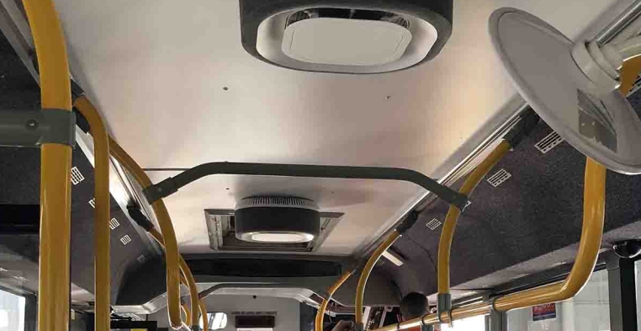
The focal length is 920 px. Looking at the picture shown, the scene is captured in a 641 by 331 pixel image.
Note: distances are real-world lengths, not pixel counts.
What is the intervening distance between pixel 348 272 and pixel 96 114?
3.49m

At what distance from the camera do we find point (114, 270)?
6.80 metres

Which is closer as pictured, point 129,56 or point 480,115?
point 129,56

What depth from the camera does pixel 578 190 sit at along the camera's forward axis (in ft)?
11.6

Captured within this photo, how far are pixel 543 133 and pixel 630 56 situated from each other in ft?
6.91

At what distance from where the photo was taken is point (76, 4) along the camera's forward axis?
2406 mm

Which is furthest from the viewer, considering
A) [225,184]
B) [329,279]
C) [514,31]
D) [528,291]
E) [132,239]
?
[329,279]

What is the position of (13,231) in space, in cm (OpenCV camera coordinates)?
(-75, 16, 233)

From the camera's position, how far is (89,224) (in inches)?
200

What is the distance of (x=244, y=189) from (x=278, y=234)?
0.36 meters

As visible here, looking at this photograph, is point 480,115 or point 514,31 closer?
point 514,31

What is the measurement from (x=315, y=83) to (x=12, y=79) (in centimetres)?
94

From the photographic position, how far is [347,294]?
8.16 metres

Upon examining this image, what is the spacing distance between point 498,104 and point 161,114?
1258mm

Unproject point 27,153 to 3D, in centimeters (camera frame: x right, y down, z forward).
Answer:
(-99, -4, 324)

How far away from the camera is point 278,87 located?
3.16 meters

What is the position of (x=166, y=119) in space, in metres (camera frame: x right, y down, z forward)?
(-0.58, -0.18, 3.60)

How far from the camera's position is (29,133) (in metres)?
1.46

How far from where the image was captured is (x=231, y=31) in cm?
258

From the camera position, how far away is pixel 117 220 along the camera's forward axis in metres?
5.62

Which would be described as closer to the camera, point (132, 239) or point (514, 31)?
point (514, 31)

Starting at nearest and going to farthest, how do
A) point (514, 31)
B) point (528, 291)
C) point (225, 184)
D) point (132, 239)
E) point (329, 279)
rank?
point (514, 31)
point (528, 291)
point (225, 184)
point (132, 239)
point (329, 279)

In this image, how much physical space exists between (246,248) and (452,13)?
18.5 feet
